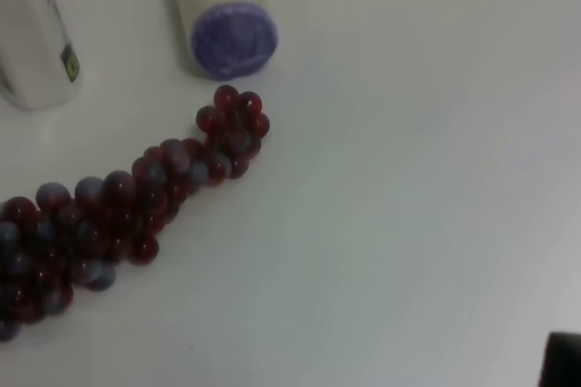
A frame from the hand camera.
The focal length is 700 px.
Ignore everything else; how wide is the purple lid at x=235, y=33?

about 6.2 cm

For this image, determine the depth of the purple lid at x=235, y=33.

about 50.5 cm

